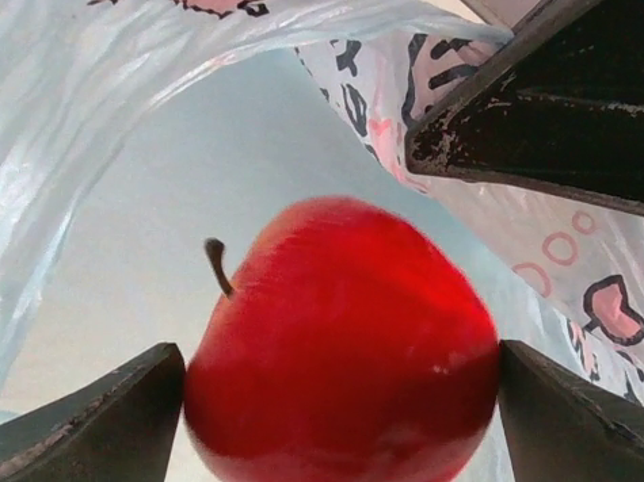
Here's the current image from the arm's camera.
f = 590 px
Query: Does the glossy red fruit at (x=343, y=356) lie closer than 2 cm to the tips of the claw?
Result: no
